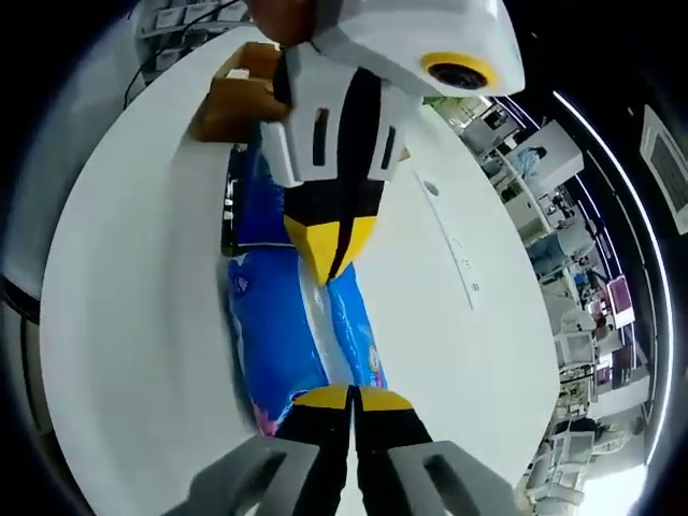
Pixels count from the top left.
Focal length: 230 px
> The point at <417, 126> or the point at <506, 186>: which one is nearer the camera?
The point at <417, 126>
> Camera distance of the point at <276, 328>?
122 mm
> depth from camera for the point at <386, 144>
108 mm
